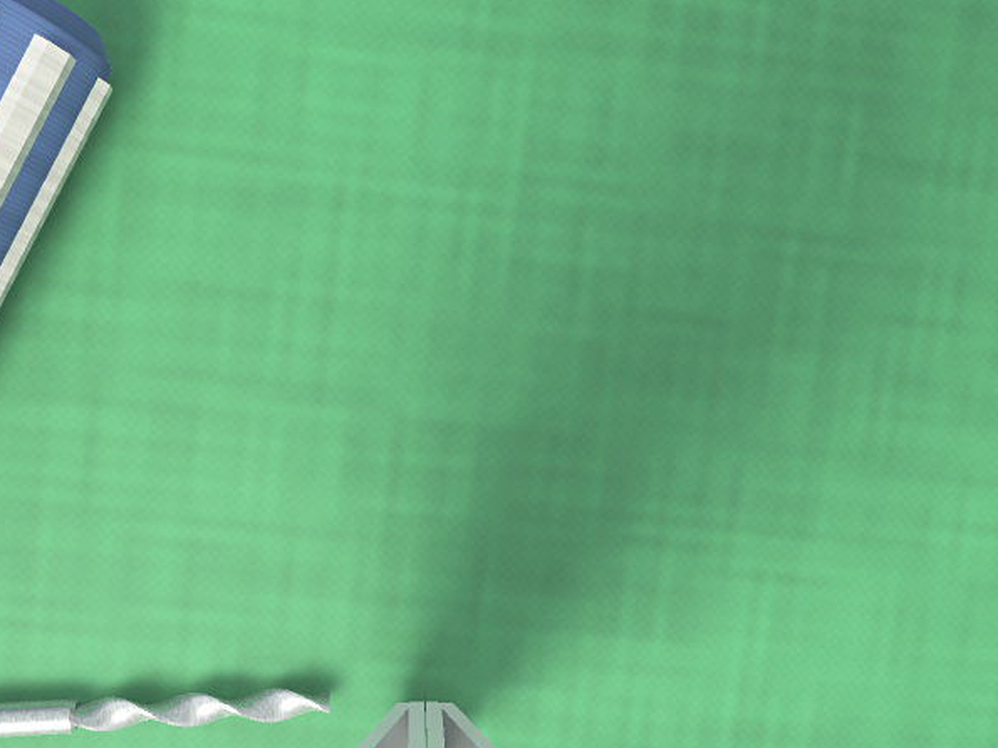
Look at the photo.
side offset from the fingertips to the spot at pixel <712, 20>:
Right by 4 centimetres
gripper-frame offset to the drill bit at pixel <76, 715>:
Left by 5 centimetres; up by 0 centimetres; back by 1 centimetre
the spot at pixel <728, 690> horizontal offset from tool tip:
Right by 4 centimetres
